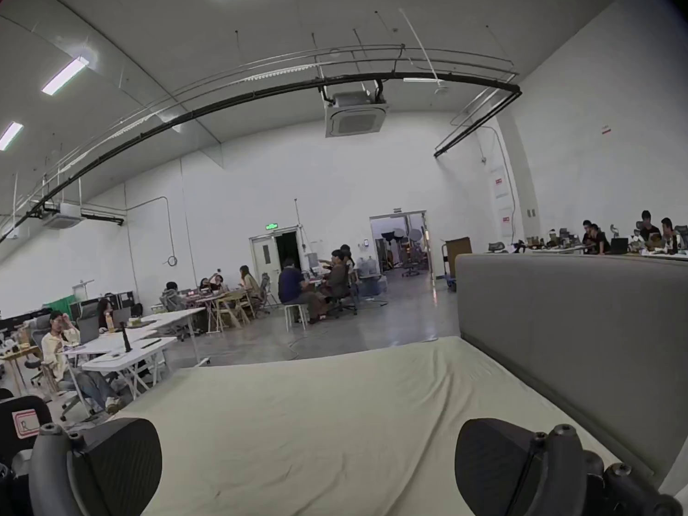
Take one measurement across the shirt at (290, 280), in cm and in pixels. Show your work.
Physical size ≈ 55.6 cm
Edges: (290, 266), (290, 300)
Size in the image = 300 - 266 = 34 px
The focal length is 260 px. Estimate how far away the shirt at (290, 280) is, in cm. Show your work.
Distance from the camera = focal length * physical size / size in the image = 260 * 55.6 / 34 = 425.2 cm
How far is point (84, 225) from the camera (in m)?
7.81
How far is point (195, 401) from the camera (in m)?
1.23
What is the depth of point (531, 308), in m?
0.75
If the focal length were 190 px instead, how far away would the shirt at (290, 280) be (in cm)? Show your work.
Distance from the camera = focal length * physical size / size in the image = 190 * 55.6 / 34 = 310.7 cm
